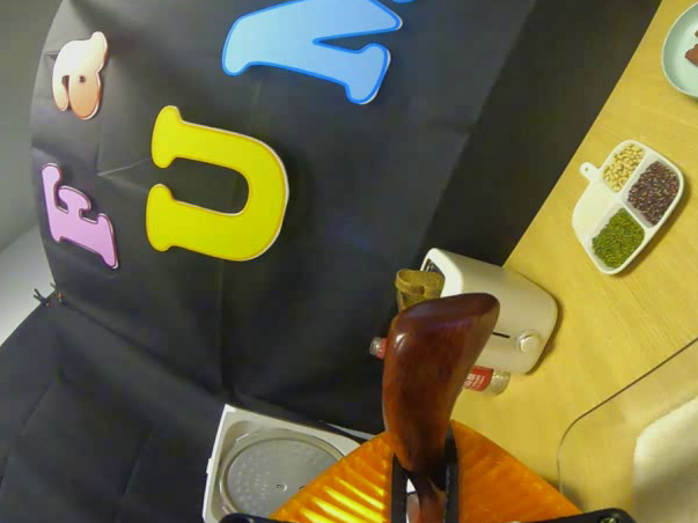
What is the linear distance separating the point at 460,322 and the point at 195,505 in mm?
1368

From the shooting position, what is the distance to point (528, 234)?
59.5 cm

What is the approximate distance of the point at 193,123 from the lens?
611 mm

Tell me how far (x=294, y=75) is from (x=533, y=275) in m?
0.536

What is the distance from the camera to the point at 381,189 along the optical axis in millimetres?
620

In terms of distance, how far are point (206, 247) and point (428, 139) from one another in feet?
1.660

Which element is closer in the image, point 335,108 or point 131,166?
point 335,108

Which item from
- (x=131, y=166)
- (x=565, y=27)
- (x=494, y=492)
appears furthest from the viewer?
(x=131, y=166)

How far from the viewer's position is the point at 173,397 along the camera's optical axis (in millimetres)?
1114

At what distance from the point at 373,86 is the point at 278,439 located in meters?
0.603

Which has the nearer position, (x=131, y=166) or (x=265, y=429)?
(x=265, y=429)

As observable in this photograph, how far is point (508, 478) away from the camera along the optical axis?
87mm

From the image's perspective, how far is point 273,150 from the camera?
0.616 meters

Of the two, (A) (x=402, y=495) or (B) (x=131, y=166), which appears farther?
(B) (x=131, y=166)

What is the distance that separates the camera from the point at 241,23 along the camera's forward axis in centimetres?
48.8

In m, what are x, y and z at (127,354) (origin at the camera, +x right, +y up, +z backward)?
(-0.758, -0.336, -1.050)

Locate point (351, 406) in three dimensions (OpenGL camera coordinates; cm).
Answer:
(-0.7, -45.2, -96.2)

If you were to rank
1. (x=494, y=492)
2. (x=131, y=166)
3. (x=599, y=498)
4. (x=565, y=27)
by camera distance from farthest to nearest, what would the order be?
1. (x=131, y=166)
2. (x=565, y=27)
3. (x=599, y=498)
4. (x=494, y=492)

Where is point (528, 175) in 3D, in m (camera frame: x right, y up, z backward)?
(0.286, 0.163, -0.542)

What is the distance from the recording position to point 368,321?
2.586 ft

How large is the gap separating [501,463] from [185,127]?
72.8 centimetres

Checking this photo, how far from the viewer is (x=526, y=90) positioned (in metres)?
0.459

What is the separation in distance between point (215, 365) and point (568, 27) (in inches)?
45.82
